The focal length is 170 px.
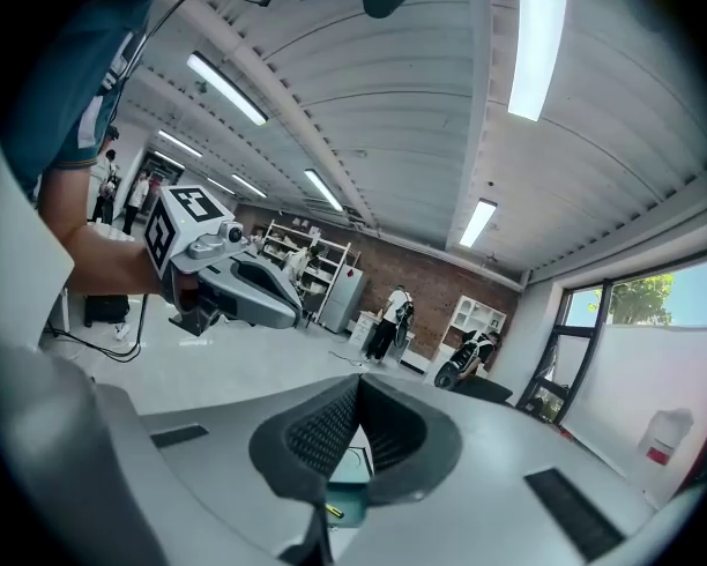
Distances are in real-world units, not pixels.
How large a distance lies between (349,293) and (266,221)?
13.523ft

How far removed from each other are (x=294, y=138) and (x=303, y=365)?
336.9 cm

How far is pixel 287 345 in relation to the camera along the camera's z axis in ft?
7.99

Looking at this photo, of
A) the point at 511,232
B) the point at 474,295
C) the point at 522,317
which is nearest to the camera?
the point at 511,232

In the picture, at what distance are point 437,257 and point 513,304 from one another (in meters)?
2.04

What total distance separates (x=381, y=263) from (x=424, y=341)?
6.819 feet

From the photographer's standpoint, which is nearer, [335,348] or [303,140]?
[303,140]

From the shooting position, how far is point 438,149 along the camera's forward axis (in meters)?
1.51

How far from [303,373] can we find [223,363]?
91.8cm

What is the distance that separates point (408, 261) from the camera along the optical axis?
13.097ft

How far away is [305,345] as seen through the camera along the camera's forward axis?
270.3 cm

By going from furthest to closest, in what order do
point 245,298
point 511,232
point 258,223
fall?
point 258,223 > point 511,232 > point 245,298

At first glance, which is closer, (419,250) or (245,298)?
(245,298)

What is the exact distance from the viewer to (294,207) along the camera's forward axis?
203.35 inches

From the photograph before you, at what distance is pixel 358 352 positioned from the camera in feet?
10.90

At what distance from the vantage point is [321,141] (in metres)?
2.10

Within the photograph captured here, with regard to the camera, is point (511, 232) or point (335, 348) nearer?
point (511, 232)

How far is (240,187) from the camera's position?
5402 mm

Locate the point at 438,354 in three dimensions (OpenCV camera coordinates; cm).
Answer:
(163.3, 137.3, 299.7)

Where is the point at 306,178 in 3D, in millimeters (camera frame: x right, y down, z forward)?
(-1044, -2305, 3476)

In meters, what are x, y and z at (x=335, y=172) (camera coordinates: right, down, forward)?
(-0.317, -1.879, 2.690)

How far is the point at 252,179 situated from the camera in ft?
14.91

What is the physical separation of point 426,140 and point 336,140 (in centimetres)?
124.4
